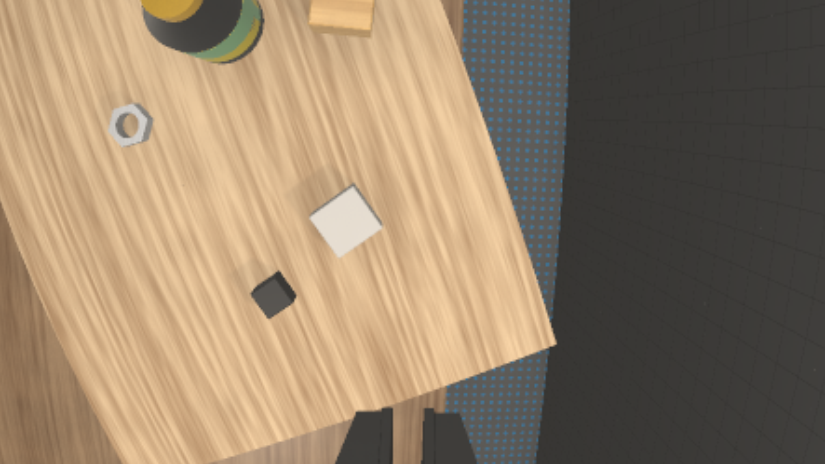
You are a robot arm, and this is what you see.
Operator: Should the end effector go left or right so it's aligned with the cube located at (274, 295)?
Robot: Left.
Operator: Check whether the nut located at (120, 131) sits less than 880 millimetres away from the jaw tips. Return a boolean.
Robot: True
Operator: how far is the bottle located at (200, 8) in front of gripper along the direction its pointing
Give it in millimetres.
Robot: 228 millimetres.
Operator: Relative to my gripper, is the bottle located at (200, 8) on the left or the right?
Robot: Left.
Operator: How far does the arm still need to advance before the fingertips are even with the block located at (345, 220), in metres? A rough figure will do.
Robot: 0.27 metres.
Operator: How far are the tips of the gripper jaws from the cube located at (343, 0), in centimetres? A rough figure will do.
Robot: 30 centimetres.
